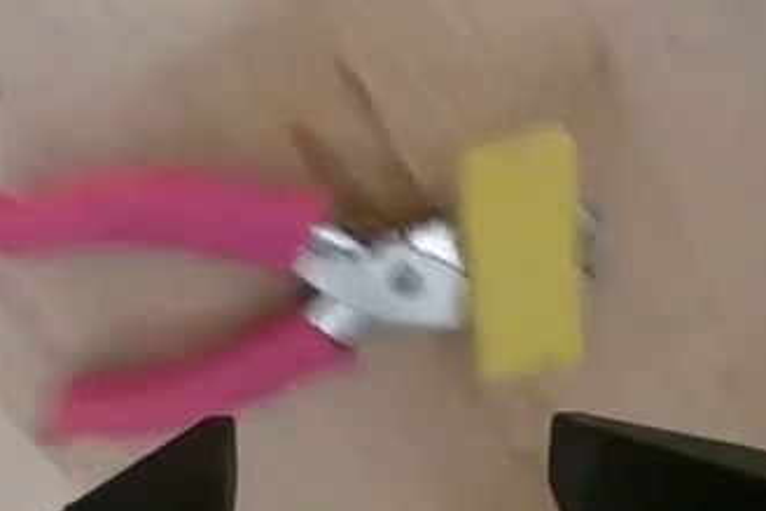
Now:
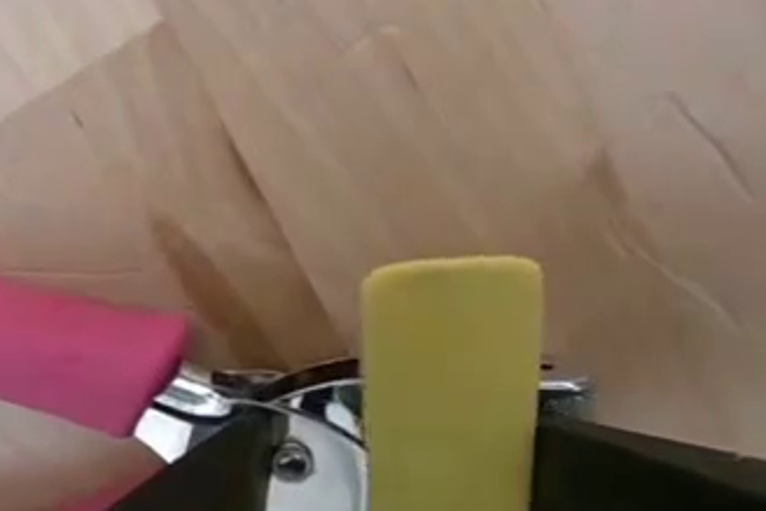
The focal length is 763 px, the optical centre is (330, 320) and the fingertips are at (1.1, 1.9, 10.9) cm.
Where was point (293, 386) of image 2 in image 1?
[405, 230]
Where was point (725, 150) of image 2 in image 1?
[679, 41]
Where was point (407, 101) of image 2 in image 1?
[469, 29]
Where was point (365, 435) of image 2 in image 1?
[462, 261]
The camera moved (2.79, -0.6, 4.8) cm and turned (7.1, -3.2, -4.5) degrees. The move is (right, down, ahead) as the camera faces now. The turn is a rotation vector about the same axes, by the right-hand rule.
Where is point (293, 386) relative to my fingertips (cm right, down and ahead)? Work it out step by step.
In image 1: (405, 230)
Lens distortion: small
Corrected for the turn = (405, 230) rotated by (-7.1, 3.2, 4.5) degrees = (451, 332)
Disparity in x = 451 - 293 = 158 px
Pixels from centre = 451 - 330 = 121 px
Depth = (focal length × move right - pixels from centre × move ahead) / disparity = (763 × 2.79 - 121 × 4.8) / 158 = (2128.77 - 580.8) / 158 = 1547.97 / 158 = 9.8 cm
Right of the camera = (x - centre x) × depth / focal length = (293 - 330) × 9.8 / 763 = -0.5 cm
Down from the camera = (y - centre y) × depth / focal length = (386 - 320) × 9.8 / 763 = 0.8 cm
From the fingertips = (right, down, depth) - fingertips = (-0.5, 0.8, 9.8) - (1.1, 1.9, 10.9) = (-1.6, -1.1, -1.1) cm
Between the fingers? maybe
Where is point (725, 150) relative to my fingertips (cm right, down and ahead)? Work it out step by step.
In image 1: (679, 41)
Lens distortion: small, but the shift is too small to rely on once the turn is undone
Depth by eye ≈ 9.9 cm
Right of the camera = (x - centre x) × depth / focal length = (725 - 330) × 9.9 / 763 = 5.1 cm
Down from the camera = (y - centre y) × depth / focal length = (150 - 320) × 9.9 / 763 = -2.2 cm
From the fingertips = (right, down, depth) - fingertips = (5.1, -2.2, 9.9) - (1.1, 1.9, 10.9) = (4.0, -4.1, -1.0) cm
Between the fingers? no
